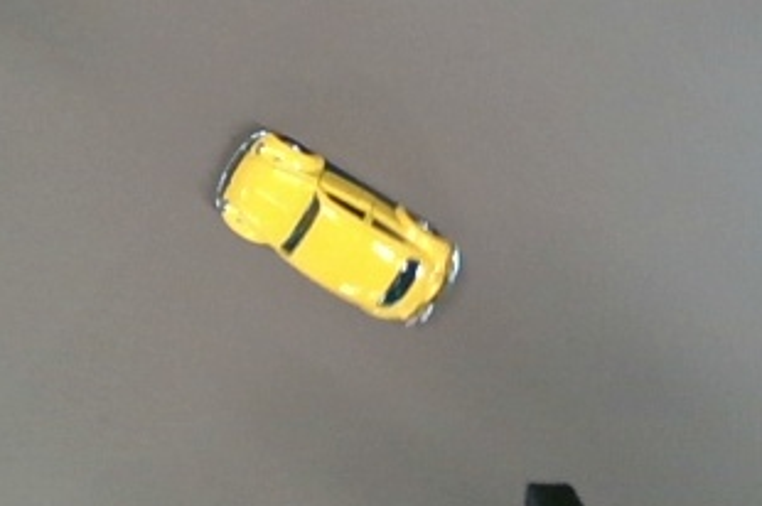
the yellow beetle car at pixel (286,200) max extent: 111 mm
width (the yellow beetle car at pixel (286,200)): 46 mm
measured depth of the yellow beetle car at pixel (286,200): 406 mm
